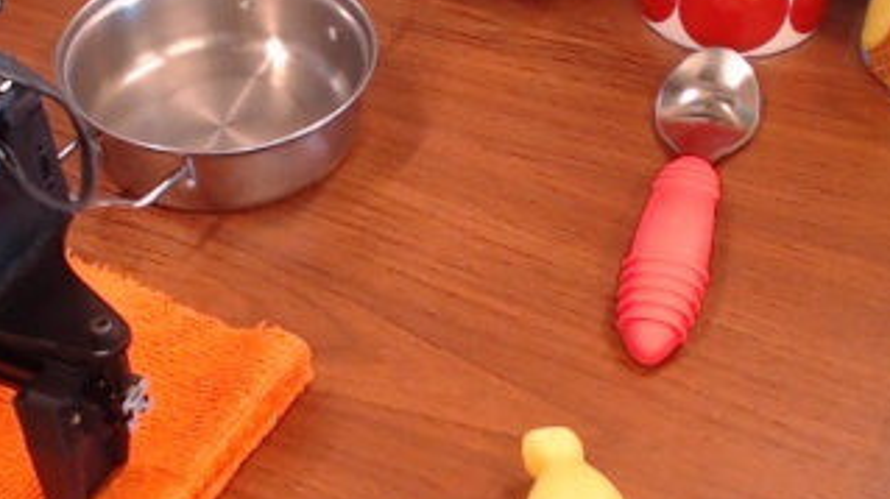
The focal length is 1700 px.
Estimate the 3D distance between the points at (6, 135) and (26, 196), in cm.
1.9
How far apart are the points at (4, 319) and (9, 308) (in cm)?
0.4
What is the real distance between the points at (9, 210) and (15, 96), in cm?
2.8
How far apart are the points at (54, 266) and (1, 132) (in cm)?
3.8
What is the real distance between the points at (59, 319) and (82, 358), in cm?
1.4
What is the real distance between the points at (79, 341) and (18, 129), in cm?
5.0
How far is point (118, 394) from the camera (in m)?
0.398
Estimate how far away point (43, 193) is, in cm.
40.4
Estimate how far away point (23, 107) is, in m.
0.387
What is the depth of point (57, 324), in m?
0.392
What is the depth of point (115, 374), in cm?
39.4
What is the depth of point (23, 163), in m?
0.394
